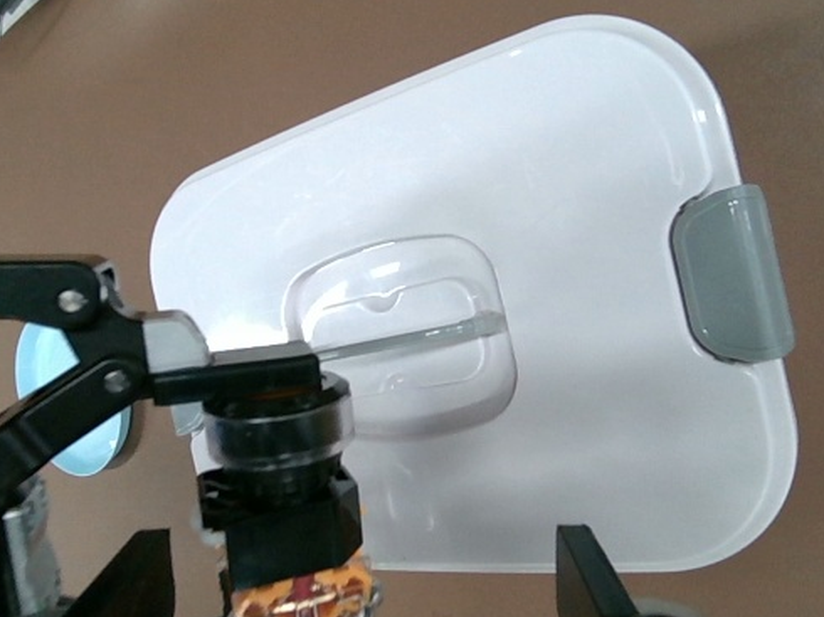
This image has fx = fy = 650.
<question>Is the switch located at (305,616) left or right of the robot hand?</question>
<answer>Left</answer>
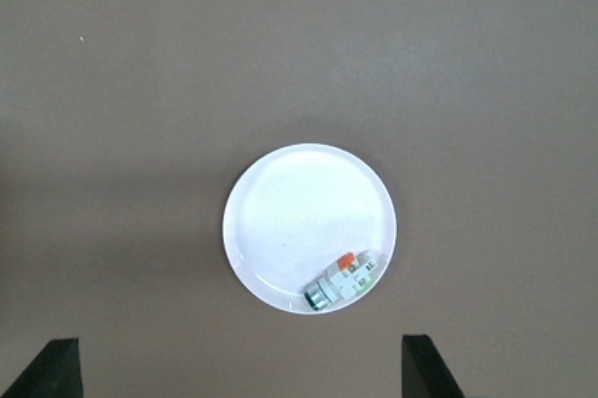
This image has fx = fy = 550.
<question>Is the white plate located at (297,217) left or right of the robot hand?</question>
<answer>Right</answer>
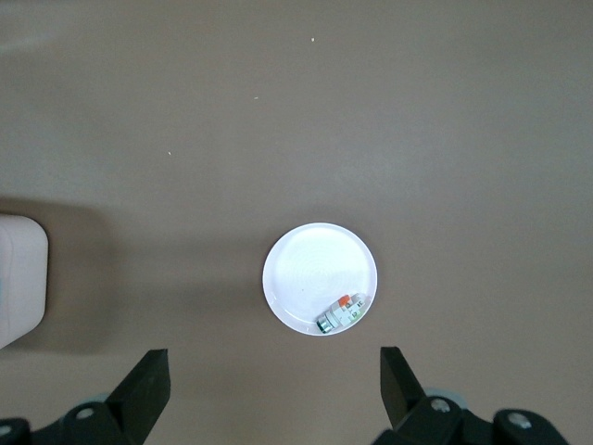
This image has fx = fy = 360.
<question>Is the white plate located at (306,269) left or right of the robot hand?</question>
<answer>Right</answer>
